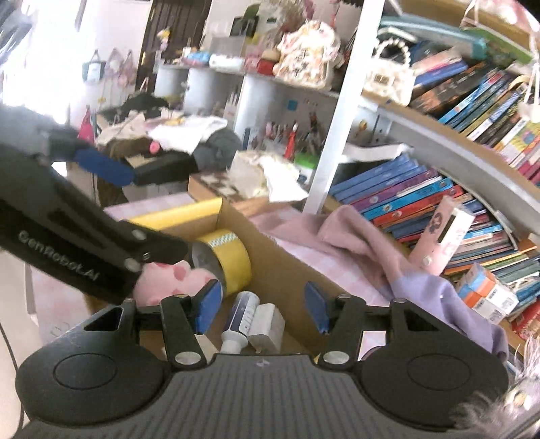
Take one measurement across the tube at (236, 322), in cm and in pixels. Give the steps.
Real span ~ 2.6 cm
Opposite edges: (228, 320), (250, 326)
Span in the image = sqrt((250 - 228)**2 + (326 - 320)**2) = 23 px
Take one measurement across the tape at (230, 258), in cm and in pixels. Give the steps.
Real span ~ 8.7 cm
Opposite edges: (202, 236), (247, 284)
Span in the image = sqrt((247 - 202)**2 + (284 - 236)**2) = 66 px
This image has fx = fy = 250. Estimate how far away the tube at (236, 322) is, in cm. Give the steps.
Depth = focal length * real span / span in the image = 250 * 2.6 / 23 = 28.3 cm
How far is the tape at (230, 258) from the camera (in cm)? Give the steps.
Depth = focal length * real span / span in the image = 250 * 8.7 / 66 = 33.0 cm
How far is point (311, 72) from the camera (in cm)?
50.3
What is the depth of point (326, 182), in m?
0.556
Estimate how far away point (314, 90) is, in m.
0.548
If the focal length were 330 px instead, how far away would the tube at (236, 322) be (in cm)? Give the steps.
Depth = focal length * real span / span in the image = 330 * 2.6 / 23 = 37.3 cm
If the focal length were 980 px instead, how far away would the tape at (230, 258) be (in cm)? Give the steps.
Depth = focal length * real span / span in the image = 980 * 8.7 / 66 = 129.2 cm
